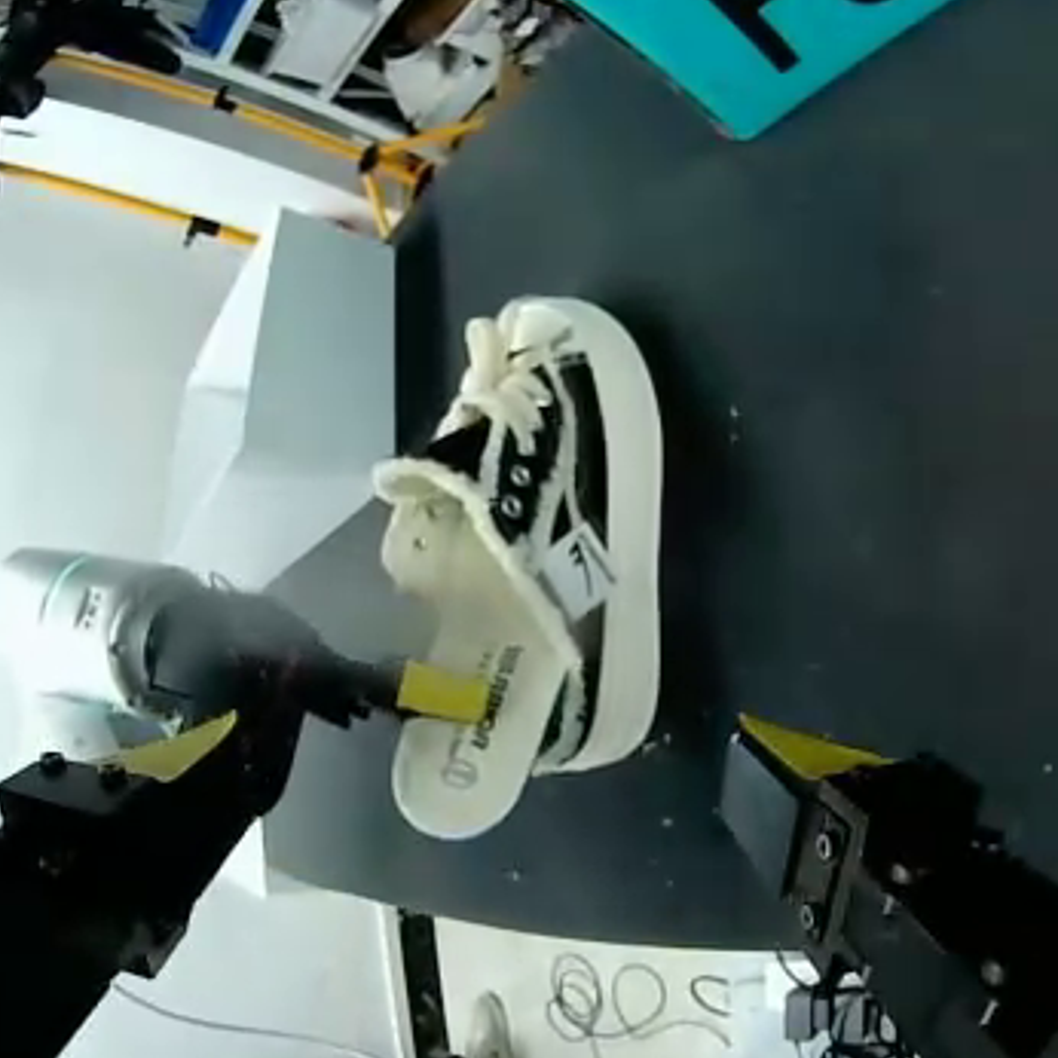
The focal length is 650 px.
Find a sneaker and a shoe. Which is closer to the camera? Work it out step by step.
Sneaker: at (527, 512), depth ≈ 28.8 cm
Shoe: at (493, 1056), depth ≈ 120.5 cm
Depths: 28.8 < 120.5
Closer: sneaker
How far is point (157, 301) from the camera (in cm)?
173.7
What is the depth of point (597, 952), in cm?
112.3
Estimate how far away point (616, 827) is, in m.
0.300
